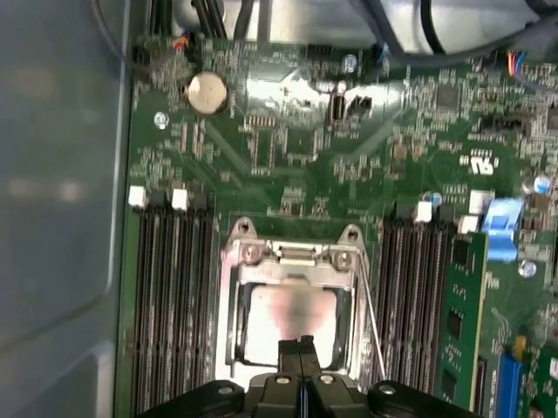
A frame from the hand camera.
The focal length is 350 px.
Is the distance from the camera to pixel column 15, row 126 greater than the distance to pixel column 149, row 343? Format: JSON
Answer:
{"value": false}
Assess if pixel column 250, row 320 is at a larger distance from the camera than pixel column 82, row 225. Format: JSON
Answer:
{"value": true}
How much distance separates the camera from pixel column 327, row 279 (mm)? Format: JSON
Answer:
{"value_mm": 172}
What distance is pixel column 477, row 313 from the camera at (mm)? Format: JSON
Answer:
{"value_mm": 147}
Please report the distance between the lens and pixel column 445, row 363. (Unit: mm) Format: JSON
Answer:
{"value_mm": 169}
